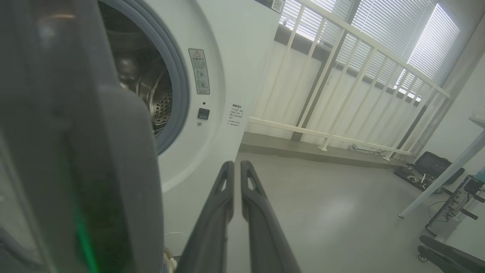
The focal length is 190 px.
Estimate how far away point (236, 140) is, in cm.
42.2
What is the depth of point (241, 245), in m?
0.655
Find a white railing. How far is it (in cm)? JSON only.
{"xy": [389, 116], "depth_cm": 186.6}
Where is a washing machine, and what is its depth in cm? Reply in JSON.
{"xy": [191, 44], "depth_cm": 32.2}
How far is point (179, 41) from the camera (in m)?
0.315
